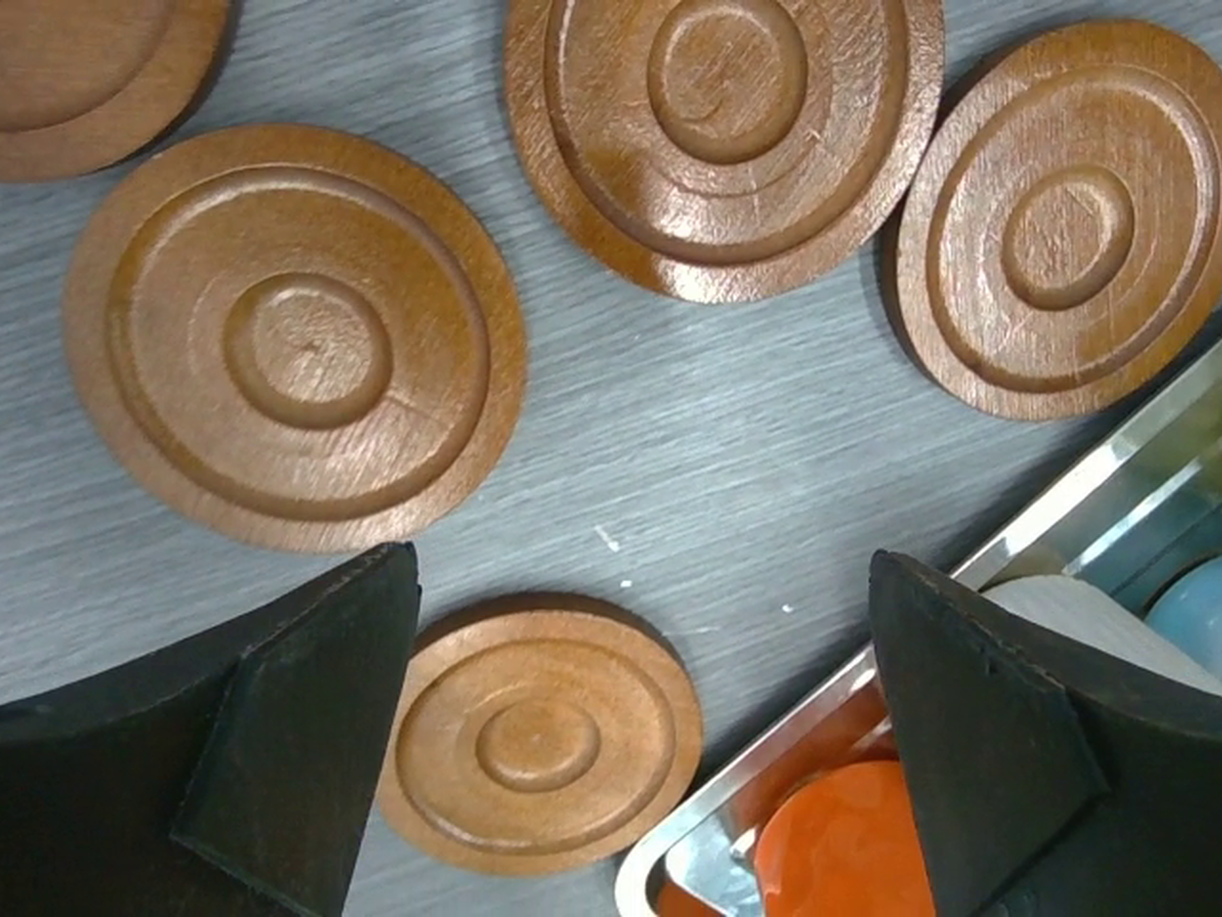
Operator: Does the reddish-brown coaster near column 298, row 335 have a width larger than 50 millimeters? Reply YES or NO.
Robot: YES
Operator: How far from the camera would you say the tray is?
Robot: 282 millimeters
